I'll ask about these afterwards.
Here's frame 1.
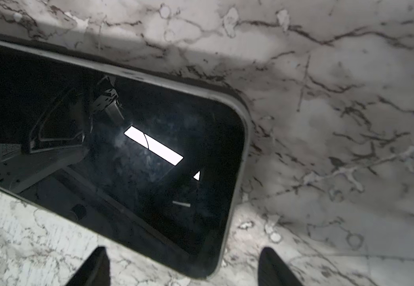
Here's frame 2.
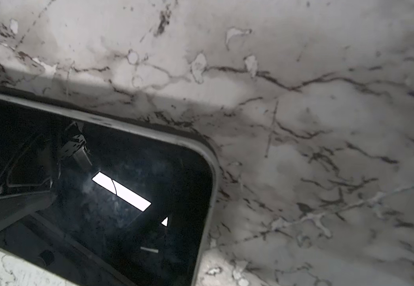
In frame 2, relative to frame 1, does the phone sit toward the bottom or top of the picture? bottom
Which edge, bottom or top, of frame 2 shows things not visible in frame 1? top
